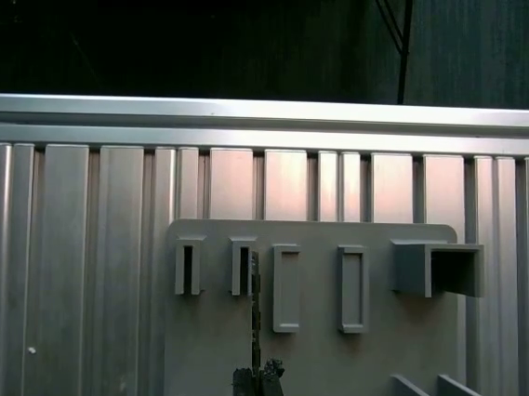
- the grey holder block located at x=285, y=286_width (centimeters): 1.7
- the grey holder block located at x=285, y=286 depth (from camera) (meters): 0.250
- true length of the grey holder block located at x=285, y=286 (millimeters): 59
